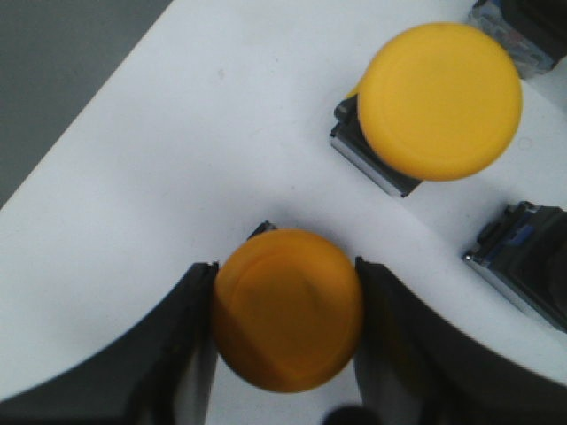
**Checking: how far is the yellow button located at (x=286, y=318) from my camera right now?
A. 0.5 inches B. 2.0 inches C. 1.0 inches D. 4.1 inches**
D

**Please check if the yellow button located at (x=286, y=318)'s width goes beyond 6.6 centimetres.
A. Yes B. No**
B

